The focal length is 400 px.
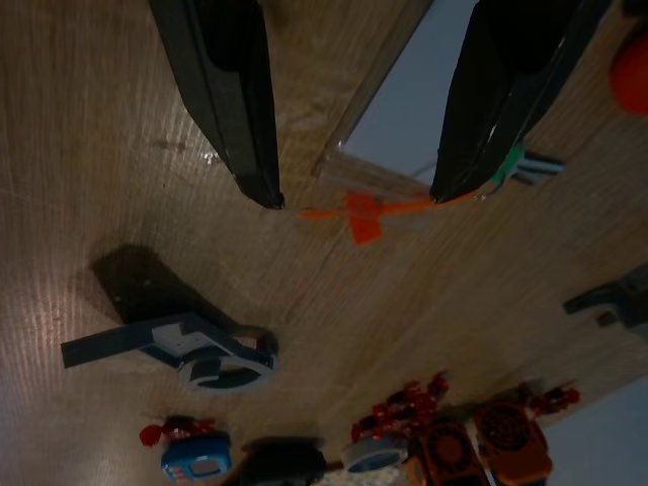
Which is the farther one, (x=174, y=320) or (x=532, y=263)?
(x=532, y=263)

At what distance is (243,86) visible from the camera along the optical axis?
66mm

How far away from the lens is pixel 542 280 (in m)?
0.292

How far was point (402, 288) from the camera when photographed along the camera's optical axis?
10.36 inches

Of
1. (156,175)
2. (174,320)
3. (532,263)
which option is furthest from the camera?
(532,263)

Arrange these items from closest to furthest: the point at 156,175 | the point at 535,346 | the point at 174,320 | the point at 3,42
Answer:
the point at 3,42 < the point at 156,175 < the point at 174,320 < the point at 535,346

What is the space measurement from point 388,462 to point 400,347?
0.251 meters

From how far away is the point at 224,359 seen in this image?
25.3 cm

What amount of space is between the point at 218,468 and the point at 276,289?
0.858ft

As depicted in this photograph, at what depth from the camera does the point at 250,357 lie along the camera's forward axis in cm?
25.9

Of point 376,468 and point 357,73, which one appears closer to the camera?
point 357,73

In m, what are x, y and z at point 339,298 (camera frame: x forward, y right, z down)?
(0.258, 0.009, 0.030)

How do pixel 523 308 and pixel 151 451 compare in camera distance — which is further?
pixel 151 451

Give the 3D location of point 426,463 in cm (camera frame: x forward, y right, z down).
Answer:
(44.7, 11.2, 23.6)

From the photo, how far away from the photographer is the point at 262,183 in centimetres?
8.7

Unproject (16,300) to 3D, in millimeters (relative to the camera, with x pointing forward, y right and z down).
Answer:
(202, -158, 24)

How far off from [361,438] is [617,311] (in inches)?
11.55

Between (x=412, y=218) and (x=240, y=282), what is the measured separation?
0.334 feet

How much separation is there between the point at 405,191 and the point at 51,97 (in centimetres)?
15.0

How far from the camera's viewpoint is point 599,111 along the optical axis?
7.37 inches

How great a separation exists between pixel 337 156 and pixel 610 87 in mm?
126

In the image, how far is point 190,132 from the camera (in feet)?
0.506

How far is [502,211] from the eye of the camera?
226 millimetres
